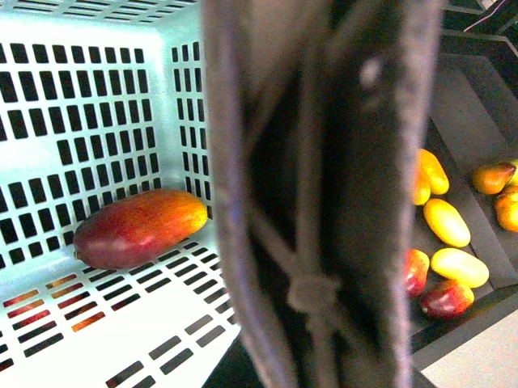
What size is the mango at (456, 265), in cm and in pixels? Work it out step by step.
True size ≈ 10.9 cm
Endpoints: (433, 256), (488, 278)
Apparent size = √((488 − 433)² + (278 − 256)²) = 59 px
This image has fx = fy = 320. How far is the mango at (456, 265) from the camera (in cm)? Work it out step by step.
Distance from the camera = focal length × true size / apparent size = 320 × 10.9 / 59 = 59.1 cm
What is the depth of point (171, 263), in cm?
27.9
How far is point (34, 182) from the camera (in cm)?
26.0
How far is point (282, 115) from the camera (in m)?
0.092
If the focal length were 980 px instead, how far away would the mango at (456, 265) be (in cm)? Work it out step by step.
Distance from the camera = focal length × true size / apparent size = 980 × 10.9 / 59 = 181.1 cm
